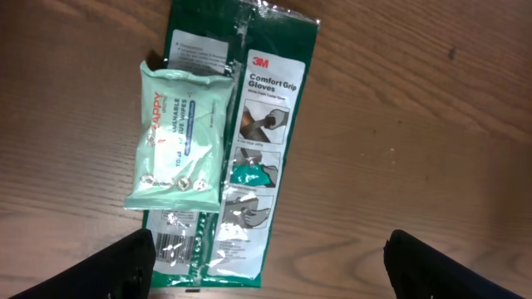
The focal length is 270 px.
If this photo were printed and then turned round through a full circle, which side would the pale green wipes pack at (185, 98) be on, left or right?
=> left
If the pale green wipes pack at (185, 98) were pushed directly toward the centre of the photo, which way would it move in the image, left or right?
=> right
